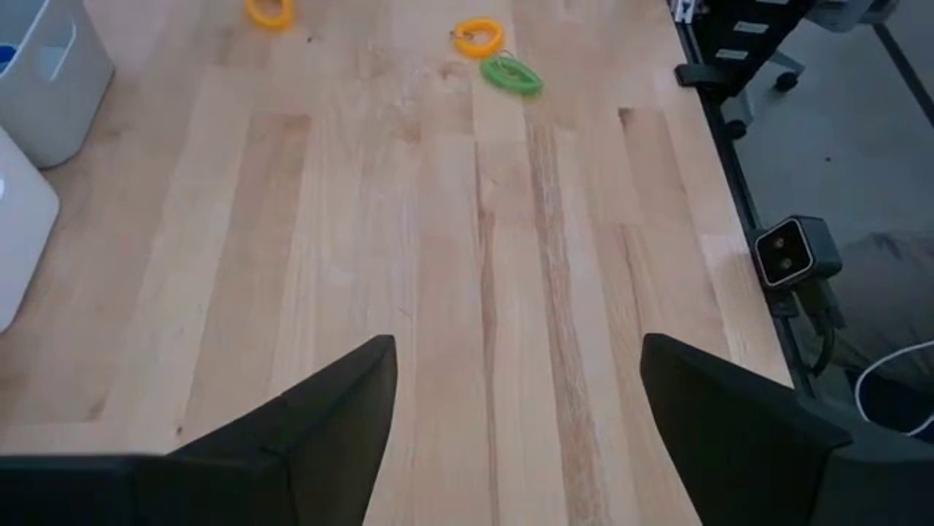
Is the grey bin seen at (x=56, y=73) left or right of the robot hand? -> left
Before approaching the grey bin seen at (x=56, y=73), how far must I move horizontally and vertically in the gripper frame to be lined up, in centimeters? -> left: 29.6 centimeters and up: 7.1 centimeters
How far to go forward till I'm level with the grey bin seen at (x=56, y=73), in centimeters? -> ~25.1 centimeters
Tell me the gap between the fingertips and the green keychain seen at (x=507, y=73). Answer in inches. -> ~15.5 inches
